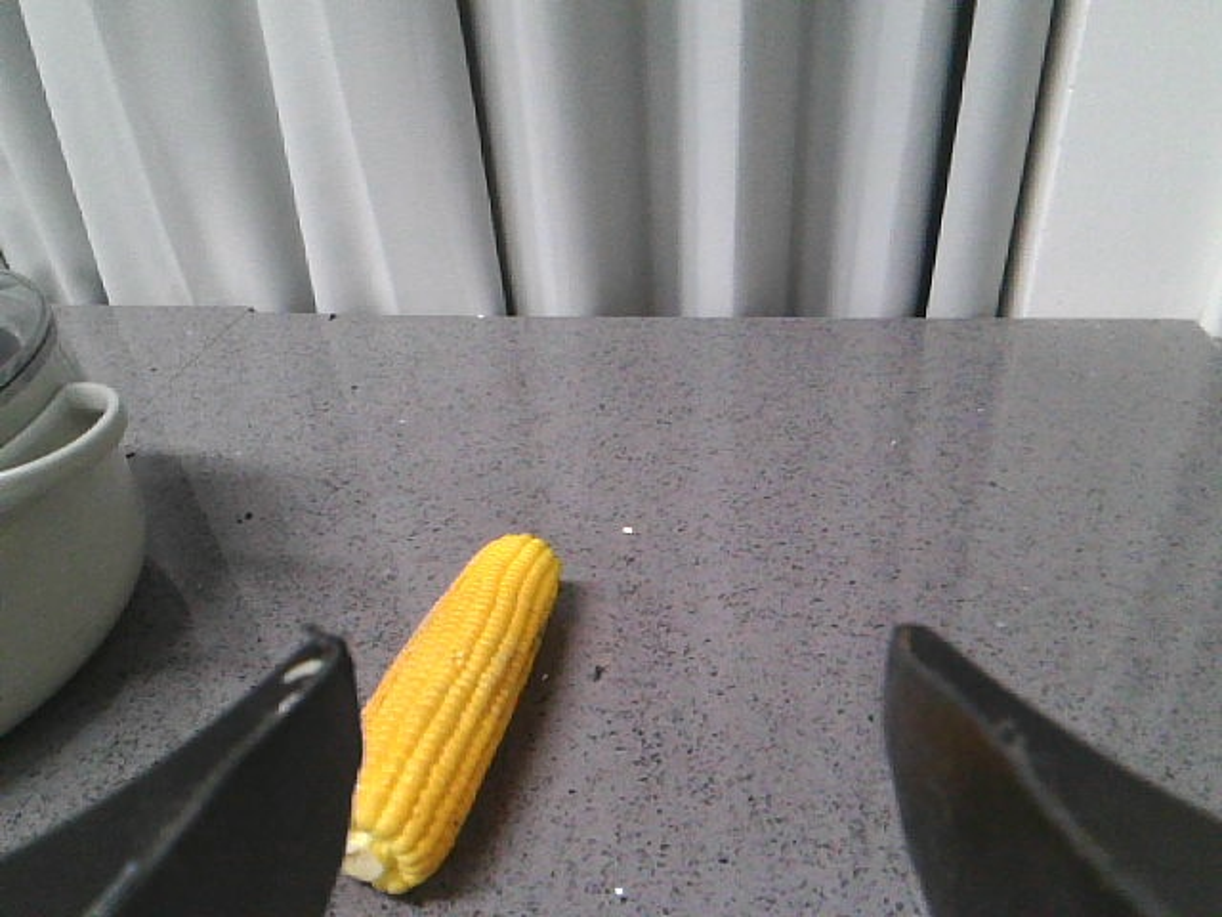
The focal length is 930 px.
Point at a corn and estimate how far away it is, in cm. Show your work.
Location: (455, 705)
Edges: (382, 679), (504, 734)
Apparent size = √((504 - 382)² + (734 - 679)²) = 134 px
Actual size ≈ 4.8 cm
Depth = focal length × actual size / apparent size = 930 × 4.8 / 134 = 33.3 cm
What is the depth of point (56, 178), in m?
0.710
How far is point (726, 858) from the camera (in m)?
0.322
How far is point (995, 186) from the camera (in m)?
0.620
